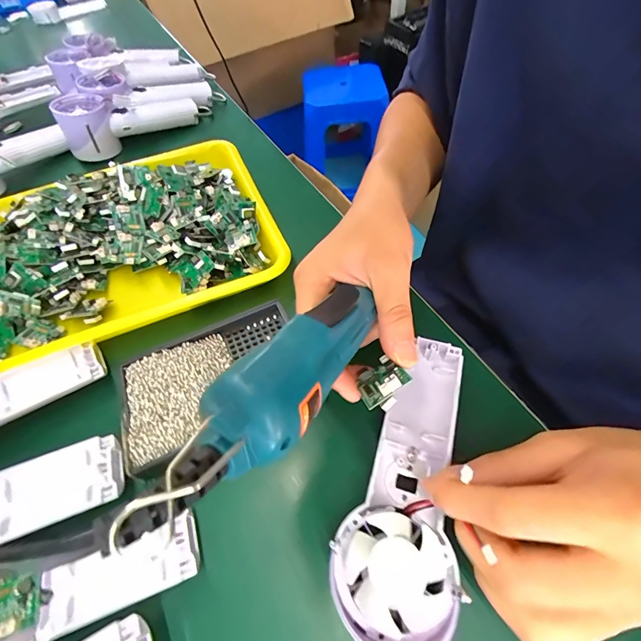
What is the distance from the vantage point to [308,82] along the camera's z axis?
1168mm

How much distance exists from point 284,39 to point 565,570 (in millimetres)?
1415

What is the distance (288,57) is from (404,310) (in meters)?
1.314

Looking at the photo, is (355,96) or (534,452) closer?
(534,452)

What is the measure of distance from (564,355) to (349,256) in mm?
188

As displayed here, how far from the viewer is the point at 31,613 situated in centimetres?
18.3

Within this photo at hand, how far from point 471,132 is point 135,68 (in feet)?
1.736

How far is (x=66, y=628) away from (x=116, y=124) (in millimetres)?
512

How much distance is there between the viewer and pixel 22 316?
0.302 metres

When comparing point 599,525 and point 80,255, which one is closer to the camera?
point 599,525

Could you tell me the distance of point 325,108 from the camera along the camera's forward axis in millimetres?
1085

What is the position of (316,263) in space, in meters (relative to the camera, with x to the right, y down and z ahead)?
(-0.003, -0.036, 0.220)

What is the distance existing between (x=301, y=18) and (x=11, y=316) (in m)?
1.272

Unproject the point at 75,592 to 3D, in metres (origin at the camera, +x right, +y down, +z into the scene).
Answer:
(-0.136, 0.151, 0.193)

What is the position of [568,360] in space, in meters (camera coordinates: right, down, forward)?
(0.190, 0.031, 0.266)

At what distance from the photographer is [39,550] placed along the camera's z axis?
0.078 m

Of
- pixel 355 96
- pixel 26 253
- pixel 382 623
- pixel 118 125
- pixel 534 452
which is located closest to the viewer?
pixel 382 623

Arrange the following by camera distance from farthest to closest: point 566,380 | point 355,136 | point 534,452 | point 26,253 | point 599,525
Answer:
point 355,136
point 26,253
point 566,380
point 534,452
point 599,525

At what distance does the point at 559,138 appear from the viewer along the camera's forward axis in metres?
0.236

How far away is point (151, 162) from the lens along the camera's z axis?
415 millimetres

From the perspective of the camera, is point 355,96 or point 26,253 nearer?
point 26,253

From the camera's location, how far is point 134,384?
0.843 ft

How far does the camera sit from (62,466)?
0.225 meters
